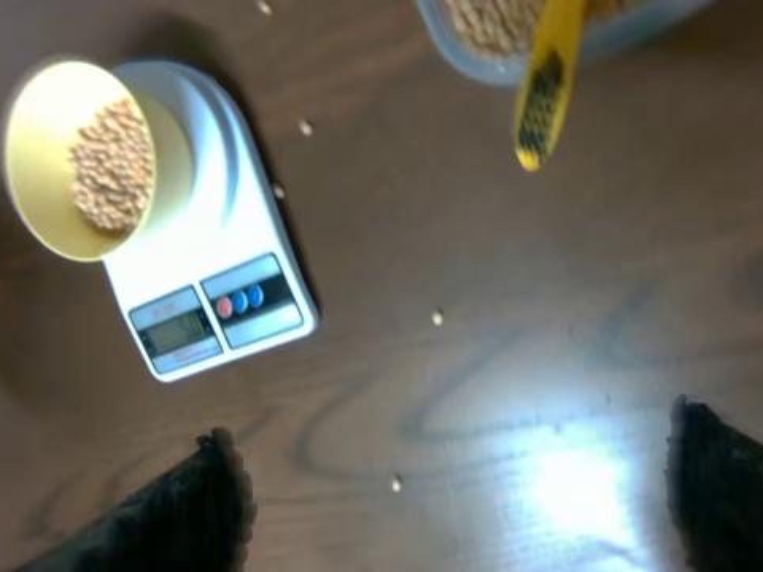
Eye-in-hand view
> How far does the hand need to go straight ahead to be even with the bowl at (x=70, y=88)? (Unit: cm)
Close to 26.7 cm.
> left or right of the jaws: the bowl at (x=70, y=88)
My answer: left.
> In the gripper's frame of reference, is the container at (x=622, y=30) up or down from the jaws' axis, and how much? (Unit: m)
Shift 0.079 m up.
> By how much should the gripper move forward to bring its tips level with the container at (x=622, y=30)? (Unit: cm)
19.0 cm in the pointing direction.
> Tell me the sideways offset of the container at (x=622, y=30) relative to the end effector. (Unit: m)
Around 0.083 m to the right.
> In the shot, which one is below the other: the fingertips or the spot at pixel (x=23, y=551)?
In the shot, the spot at pixel (x=23, y=551) is below the fingertips.
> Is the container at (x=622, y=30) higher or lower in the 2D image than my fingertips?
In the 2D image, the container at (x=622, y=30) appears higher than the fingertips.
